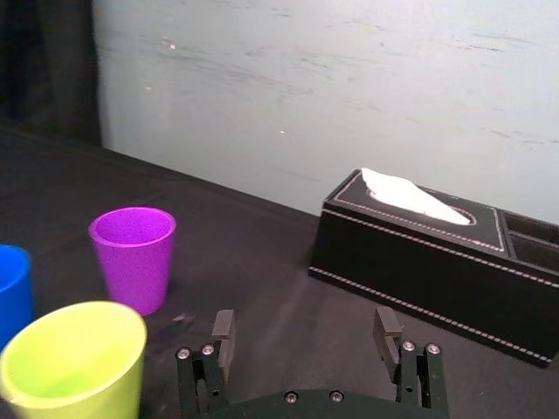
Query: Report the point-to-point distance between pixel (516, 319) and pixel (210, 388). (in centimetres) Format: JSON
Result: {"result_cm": 29.1}
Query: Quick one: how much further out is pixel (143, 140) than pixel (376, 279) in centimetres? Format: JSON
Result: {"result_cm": 63.1}
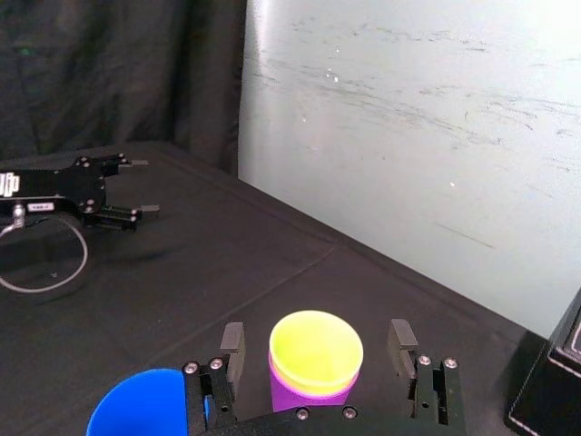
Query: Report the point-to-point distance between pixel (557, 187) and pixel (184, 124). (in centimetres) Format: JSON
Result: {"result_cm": 80.1}
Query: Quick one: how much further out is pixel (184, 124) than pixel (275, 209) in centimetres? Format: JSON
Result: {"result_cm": 29.1}
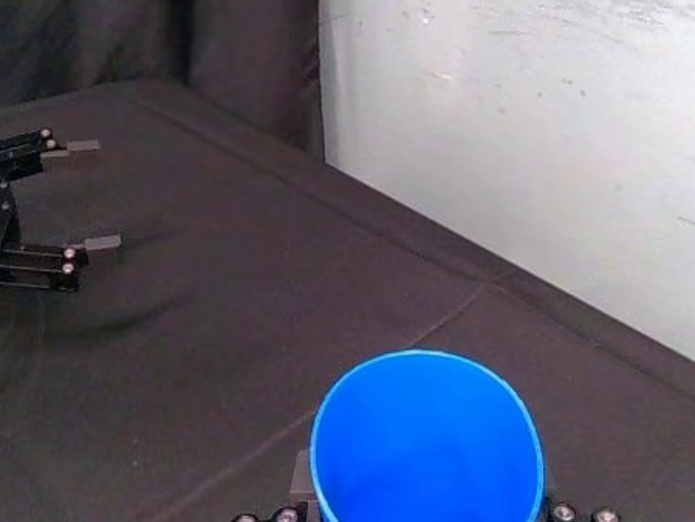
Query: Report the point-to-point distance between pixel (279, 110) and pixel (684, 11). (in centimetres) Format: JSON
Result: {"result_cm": 53.0}
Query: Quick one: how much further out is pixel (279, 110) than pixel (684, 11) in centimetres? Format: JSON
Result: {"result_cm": 33.7}
